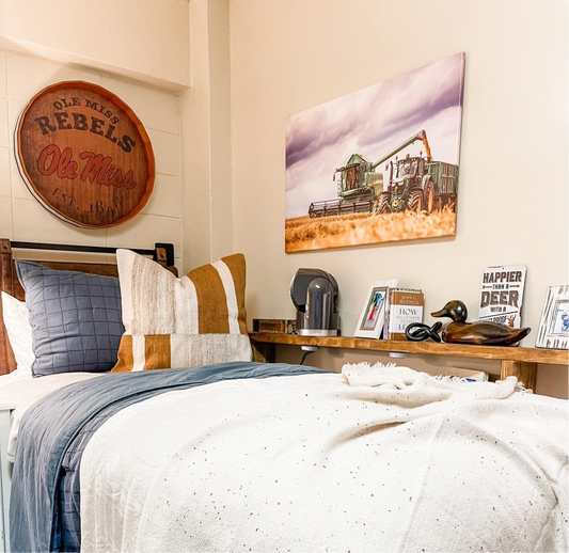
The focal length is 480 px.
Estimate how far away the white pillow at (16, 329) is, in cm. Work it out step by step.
Endpoints: (10, 295), (19, 379)
True span ≈ 30.7 cm
Span in pixels = √((19 - 10)² + (379 - 295)²) = 84 px
Distance from the camera = focal length · true span / span in pixels = 480 · 30.7 / 84 = 175.4 cm
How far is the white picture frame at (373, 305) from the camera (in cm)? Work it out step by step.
Endpoints: (384, 280), (366, 338)
True span ≈ 21.9 cm
Span in pixels = √((384 - 366)² + (338 - 280)²) = 61 px
Distance from the camera = focal length · true span / span in pixels = 480 · 21.9 / 61 = 172.3 cm
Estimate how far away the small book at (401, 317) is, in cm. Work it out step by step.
Endpoints: (403, 288), (403, 340)
True span ≈ 17.4 cm
Span in pixels = 340 - 288 = 52 px
Distance from the camera = focal length · true span / span in pixels = 480 · 17.4 / 52 = 160.6 cm
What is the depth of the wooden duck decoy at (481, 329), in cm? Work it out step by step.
Endpoints: (443, 326), (529, 332)
True span ≈ 24.5 cm
Span in pixels = √((529 - 443)² + (332 - 326)²) = 86 px
Distance from the camera = focal length · true span / span in pixels = 480 · 24.5 / 86 = 136.7 cm
